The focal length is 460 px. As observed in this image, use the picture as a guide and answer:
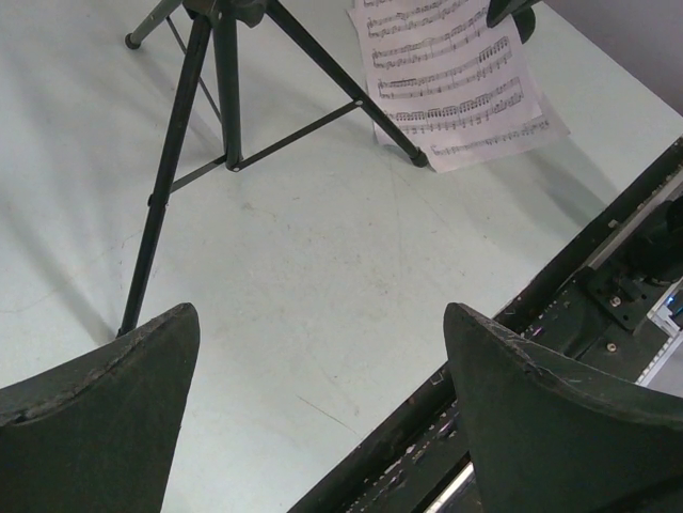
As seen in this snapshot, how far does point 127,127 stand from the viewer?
52.7 cm

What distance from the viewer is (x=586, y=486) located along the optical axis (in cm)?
7.1

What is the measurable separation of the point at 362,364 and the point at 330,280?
0.10 metres

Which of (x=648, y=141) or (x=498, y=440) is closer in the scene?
(x=498, y=440)

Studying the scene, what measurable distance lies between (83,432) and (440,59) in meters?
0.67

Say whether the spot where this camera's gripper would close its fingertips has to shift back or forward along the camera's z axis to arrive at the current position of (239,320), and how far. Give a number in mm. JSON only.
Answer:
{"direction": "forward", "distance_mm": 315}

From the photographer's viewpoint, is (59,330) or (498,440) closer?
(498,440)

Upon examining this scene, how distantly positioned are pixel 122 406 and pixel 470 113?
0.61 metres

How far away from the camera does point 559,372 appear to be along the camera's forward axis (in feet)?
0.29

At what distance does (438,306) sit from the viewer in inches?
20.01

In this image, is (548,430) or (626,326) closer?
(548,430)

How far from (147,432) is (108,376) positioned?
2.6 cm

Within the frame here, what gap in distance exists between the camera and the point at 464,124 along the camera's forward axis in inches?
24.01

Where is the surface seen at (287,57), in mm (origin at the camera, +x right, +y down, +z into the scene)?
(-73, -265, 607)

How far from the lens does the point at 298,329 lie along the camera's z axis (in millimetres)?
471

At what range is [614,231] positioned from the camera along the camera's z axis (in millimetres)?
590

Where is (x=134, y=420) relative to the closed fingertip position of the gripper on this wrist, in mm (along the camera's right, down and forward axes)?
(-38, 18, -50)

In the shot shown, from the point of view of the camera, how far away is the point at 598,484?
0.07 meters

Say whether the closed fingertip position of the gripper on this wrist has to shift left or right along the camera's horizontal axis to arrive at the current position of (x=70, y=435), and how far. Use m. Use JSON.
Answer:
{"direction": "left", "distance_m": 0.037}

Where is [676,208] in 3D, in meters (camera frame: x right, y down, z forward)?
(0.343, -0.049, 0.482)

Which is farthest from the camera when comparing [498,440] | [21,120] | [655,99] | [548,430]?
[655,99]

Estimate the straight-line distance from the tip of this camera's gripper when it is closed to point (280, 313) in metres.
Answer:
0.33

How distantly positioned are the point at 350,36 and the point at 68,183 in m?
0.41

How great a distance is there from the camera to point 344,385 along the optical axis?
0.46m

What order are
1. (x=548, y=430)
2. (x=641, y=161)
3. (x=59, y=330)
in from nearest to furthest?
1. (x=548, y=430)
2. (x=59, y=330)
3. (x=641, y=161)

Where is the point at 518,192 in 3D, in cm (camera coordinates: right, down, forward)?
(22.1, -8.0, 58.5)

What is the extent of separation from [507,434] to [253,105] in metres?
0.54
